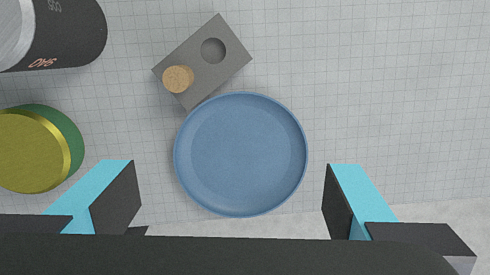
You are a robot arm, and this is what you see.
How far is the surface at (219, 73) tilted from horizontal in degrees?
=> About 0°
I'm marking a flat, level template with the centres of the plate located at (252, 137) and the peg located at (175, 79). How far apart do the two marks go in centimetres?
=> About 10.1 cm
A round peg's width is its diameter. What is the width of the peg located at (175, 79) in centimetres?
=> About 2.2 cm
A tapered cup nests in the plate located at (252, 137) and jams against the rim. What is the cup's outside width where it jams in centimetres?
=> About 13.7 cm
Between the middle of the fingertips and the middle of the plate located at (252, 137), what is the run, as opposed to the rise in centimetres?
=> About 5.7 cm
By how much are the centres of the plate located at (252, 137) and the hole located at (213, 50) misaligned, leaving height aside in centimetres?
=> About 11.1 cm
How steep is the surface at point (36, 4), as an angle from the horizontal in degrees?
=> About 90°
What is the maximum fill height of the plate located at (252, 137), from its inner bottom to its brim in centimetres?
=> About 1.3 cm
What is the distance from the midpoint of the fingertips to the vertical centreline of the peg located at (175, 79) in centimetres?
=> About 5.3 cm
